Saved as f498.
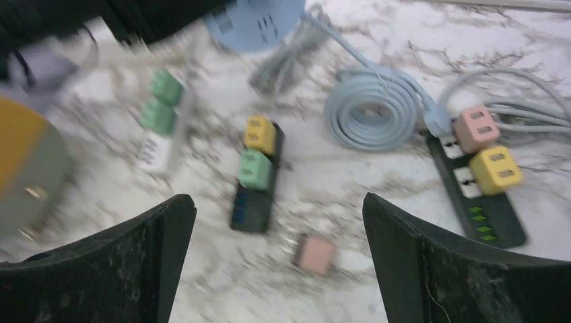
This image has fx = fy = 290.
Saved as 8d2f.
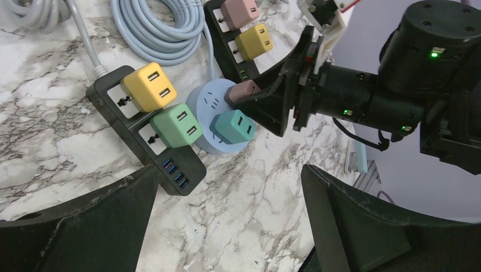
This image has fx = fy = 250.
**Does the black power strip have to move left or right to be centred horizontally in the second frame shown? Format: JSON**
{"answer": "right"}

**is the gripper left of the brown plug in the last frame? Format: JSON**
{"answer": true}

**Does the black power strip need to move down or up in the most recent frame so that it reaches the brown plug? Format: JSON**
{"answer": "up"}

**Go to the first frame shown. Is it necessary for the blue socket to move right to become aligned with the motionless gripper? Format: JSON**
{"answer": true}

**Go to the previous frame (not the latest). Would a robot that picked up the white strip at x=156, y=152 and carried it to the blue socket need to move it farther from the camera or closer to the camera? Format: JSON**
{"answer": "closer"}

